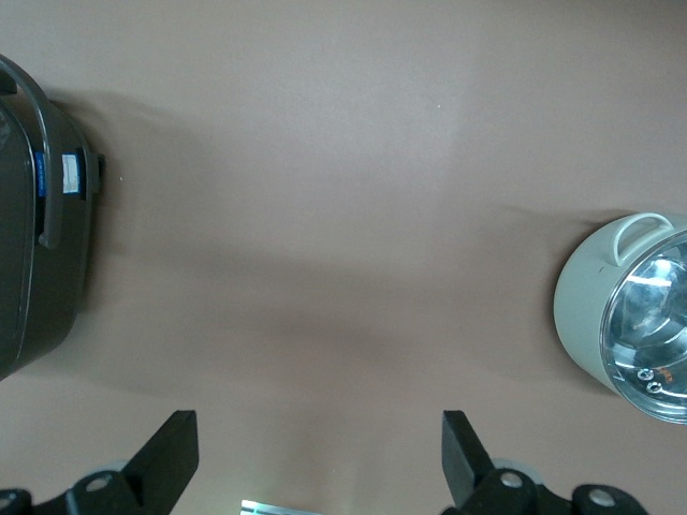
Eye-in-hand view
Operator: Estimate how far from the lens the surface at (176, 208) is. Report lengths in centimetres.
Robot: The depth at the surface at (176, 208) is 57.4 cm.
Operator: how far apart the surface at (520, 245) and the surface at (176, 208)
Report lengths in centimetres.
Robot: The actual distance between the surface at (520, 245) and the surface at (176, 208) is close to 48.2 cm.
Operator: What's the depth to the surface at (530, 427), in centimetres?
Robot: From the viewpoint of this photo, the surface at (530, 427) is 63.8 cm away.
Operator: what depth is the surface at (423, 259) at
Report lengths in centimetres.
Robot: The estimated depth of the surface at (423, 259) from the camera is 58.8 cm.
